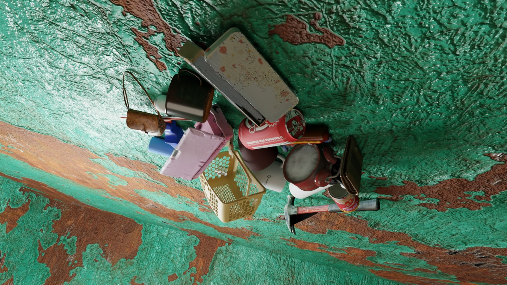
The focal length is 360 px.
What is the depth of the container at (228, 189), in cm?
95.6
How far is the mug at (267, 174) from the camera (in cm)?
101.6
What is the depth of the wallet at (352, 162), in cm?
82.3
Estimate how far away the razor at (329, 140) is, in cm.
85.5
